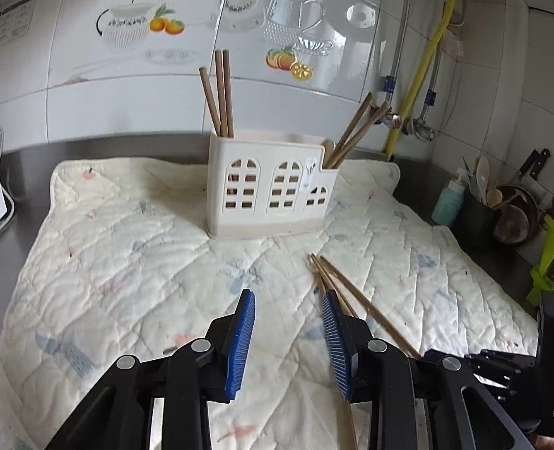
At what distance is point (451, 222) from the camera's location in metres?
0.547

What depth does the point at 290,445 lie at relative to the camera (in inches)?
5.39

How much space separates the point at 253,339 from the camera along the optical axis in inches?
8.79

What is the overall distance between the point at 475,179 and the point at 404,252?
32.0cm

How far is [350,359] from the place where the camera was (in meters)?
0.070

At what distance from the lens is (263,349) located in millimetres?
215

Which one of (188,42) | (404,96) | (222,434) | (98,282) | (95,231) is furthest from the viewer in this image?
(404,96)

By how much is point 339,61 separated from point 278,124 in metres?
0.194

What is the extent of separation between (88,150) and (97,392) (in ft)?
1.525

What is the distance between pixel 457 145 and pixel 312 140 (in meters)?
0.504

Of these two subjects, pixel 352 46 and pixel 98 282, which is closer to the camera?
pixel 98 282

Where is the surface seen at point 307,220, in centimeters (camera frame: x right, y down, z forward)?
(4.8, -0.8, 40.2)

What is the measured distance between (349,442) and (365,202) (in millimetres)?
510

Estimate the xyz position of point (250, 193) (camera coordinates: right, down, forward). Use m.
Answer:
(-0.035, -0.042, 0.335)

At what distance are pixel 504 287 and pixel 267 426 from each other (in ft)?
1.671

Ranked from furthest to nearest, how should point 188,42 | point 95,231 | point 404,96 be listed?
point 404,96 > point 188,42 > point 95,231

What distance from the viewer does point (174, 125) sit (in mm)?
421

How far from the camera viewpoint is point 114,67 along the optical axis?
1.041ft

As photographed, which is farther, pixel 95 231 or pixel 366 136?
pixel 366 136

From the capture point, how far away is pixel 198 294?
258mm

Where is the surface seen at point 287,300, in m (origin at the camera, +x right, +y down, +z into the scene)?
(0.011, 0.084, 0.274)

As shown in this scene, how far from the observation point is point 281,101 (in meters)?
0.464

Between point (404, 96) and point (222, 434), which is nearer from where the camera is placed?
point (222, 434)
